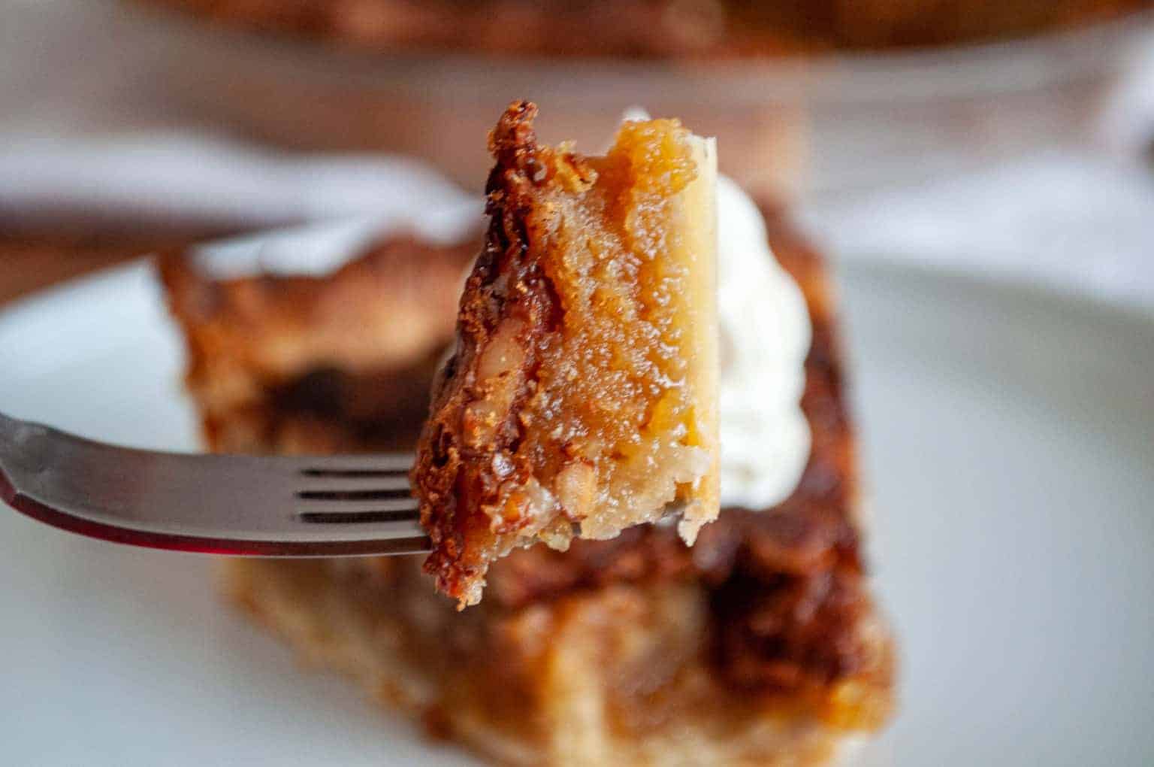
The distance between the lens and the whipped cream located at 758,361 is 23.3 centimeters.
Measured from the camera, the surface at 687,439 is 17.3 centimeters away.
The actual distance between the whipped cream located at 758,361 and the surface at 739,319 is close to 0.6 centimeters.
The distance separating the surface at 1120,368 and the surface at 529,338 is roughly 16.5 centimeters.
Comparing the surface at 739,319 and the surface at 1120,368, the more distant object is the surface at 1120,368.
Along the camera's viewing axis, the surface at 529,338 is 17.2 centimeters out.
